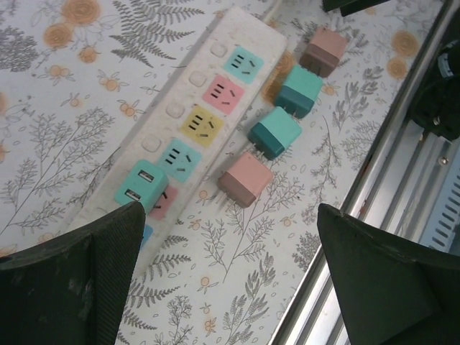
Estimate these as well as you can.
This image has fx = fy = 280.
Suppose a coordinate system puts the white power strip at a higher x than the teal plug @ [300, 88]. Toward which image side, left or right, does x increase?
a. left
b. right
a
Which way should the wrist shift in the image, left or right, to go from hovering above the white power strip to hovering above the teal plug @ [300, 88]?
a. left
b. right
b
